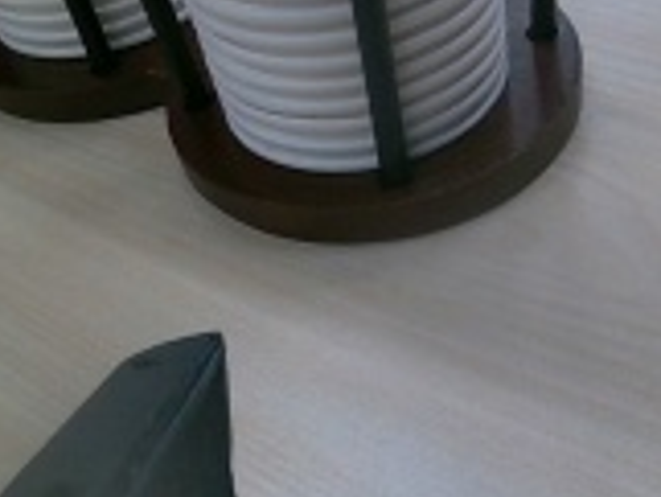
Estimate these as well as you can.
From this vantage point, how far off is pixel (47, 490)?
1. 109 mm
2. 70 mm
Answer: 2.
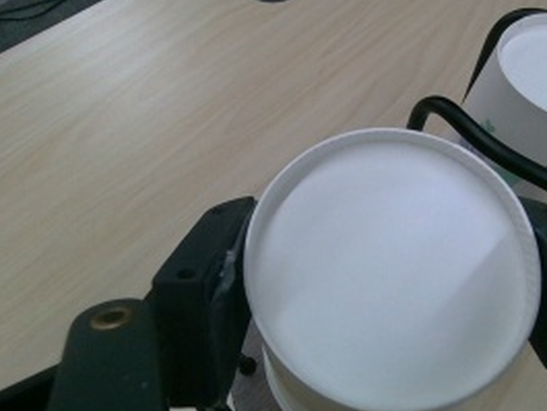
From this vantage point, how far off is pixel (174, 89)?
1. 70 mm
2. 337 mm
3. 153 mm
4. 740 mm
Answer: 2.
